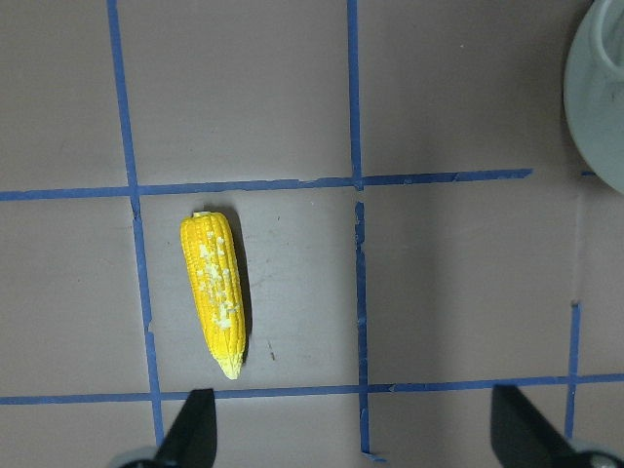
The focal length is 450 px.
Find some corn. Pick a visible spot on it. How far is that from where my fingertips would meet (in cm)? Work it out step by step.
Where the fingertips would meet: pixel (349, 397), depth ≈ 16.0 cm
Corn: pixel (205, 233), depth ≈ 45.6 cm
Ahead = object depth - fingertip depth = 45.6 - 16.0 = 29.6 cm
Right of the fingertips ≈ -12.4 cm
Down from the fingertips ≈ -5.8 cm
Distance = sqrt(ahead^2 + right^2 + down^2) = sqrt(29.6^2 + (-12.4)^2 + (-5.8)^2) = 32.6 cm
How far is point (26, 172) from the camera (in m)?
0.479
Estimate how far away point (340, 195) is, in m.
0.483
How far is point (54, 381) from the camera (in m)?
0.522
